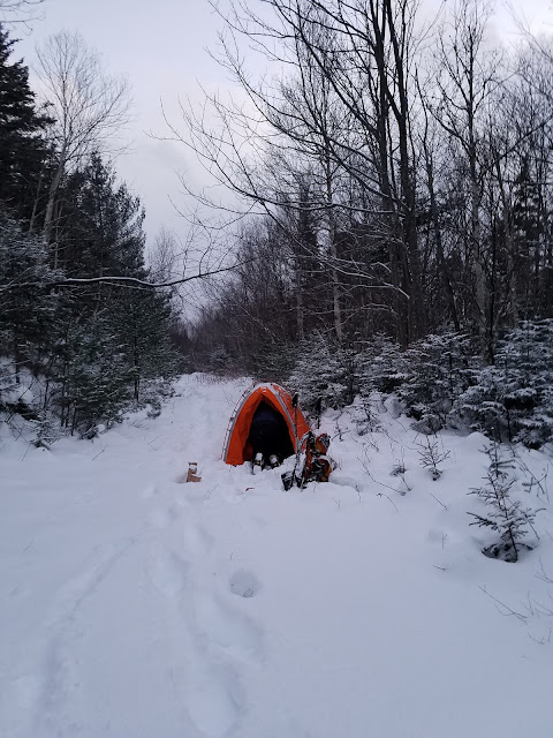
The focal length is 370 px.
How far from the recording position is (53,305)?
22.5 ft

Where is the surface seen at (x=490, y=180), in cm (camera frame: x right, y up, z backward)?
(334, 294, -571)

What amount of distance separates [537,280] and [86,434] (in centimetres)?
938

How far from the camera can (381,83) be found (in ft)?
19.2

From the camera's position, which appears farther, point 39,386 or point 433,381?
point 39,386

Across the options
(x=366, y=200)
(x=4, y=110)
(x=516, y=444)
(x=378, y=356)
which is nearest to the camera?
(x=516, y=444)

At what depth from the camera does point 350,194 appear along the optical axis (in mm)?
8711

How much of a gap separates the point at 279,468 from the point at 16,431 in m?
4.41

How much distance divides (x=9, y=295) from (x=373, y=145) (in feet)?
22.6

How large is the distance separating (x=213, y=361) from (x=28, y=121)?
18.7 m

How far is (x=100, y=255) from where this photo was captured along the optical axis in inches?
623

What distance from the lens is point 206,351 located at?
36.8 m

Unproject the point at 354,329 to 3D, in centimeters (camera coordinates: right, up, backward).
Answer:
(258, 132, -1210)

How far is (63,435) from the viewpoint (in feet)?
22.0

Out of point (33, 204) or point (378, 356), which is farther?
point (33, 204)

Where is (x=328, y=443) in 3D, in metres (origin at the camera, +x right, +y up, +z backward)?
(0.76, -1.08, -5.30)

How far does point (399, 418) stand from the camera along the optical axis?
616cm

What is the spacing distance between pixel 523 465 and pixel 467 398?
4.72 feet

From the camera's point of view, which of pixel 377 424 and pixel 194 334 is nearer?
pixel 377 424

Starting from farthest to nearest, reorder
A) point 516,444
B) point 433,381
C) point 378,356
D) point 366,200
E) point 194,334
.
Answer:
point 194,334 > point 366,200 > point 378,356 > point 433,381 > point 516,444

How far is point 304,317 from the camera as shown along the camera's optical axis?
14.6 meters

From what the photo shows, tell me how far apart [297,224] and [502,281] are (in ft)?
13.8

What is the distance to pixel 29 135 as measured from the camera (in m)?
13.5
